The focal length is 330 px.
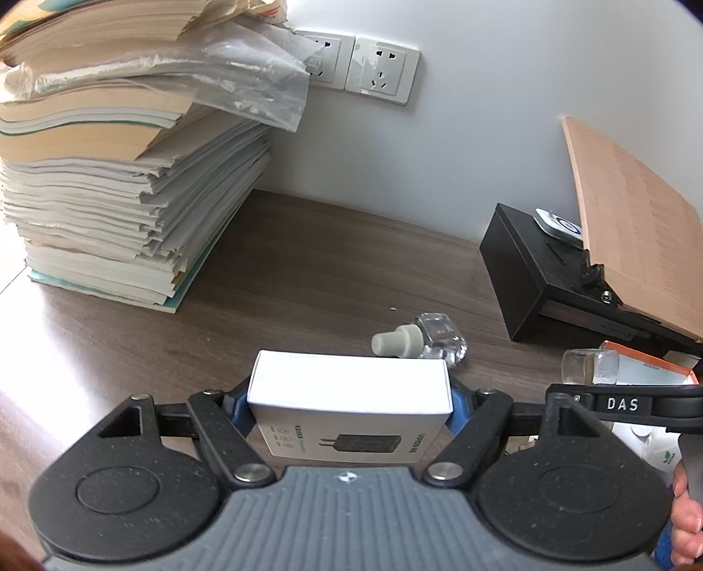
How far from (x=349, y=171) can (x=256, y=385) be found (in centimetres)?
39.0

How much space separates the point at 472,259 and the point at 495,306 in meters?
0.094

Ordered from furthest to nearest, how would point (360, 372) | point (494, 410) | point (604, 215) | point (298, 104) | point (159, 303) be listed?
point (604, 215)
point (159, 303)
point (298, 104)
point (360, 372)
point (494, 410)

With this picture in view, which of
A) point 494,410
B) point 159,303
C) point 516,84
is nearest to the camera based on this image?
point 494,410

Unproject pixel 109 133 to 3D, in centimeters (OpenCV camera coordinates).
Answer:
(-15.2, -10.5, 14.5)

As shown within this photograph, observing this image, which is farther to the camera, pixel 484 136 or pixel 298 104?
pixel 484 136

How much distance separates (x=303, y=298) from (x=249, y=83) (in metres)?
0.194

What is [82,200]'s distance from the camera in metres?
0.168

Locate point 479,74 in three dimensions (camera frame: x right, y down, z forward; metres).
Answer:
(0.166, -0.291, 0.325)

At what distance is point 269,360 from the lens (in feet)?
0.389

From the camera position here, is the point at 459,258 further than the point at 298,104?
Yes

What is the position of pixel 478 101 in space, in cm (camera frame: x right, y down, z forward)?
(16.7, -26.0, 34.8)

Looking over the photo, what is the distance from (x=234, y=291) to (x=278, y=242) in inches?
3.78

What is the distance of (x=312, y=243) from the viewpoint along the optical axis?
0.369m

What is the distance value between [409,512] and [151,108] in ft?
0.711

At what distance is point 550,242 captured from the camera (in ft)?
1.112

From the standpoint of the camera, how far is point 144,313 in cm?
23.9

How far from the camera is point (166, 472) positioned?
5.4 centimetres

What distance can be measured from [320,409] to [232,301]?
7.64 inches

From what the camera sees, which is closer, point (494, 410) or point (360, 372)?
point (494, 410)

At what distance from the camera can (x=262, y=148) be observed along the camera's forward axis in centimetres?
38.7

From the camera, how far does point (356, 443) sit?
0.122 metres

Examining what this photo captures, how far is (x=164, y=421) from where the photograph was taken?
0.085 meters
